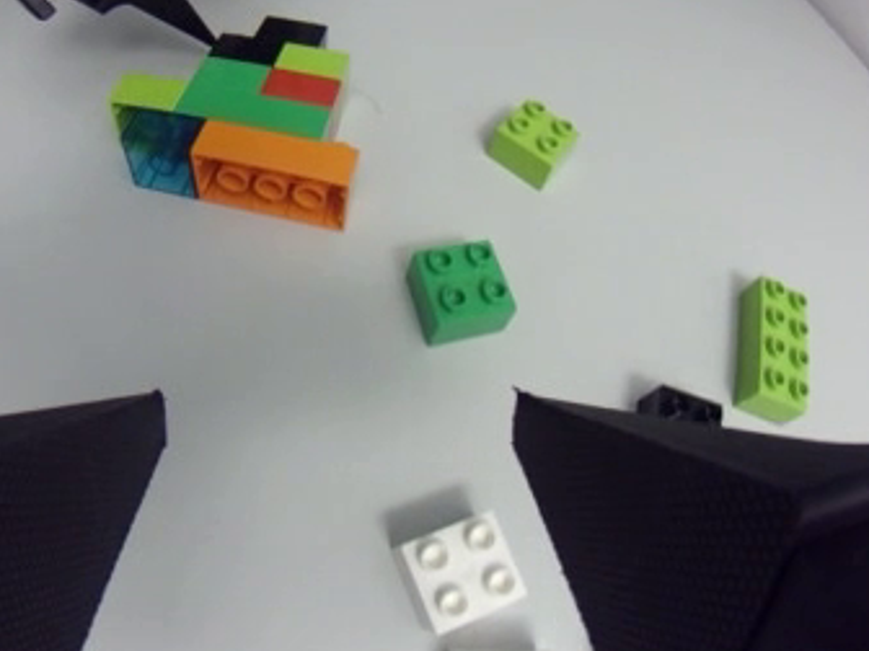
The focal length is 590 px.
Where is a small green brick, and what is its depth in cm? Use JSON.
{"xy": [534, 140], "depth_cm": 25.4}
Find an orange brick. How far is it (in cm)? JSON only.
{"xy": [262, 171], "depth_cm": 22.6}
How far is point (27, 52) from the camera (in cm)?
29.4
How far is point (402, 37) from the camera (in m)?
0.317
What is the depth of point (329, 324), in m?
0.220
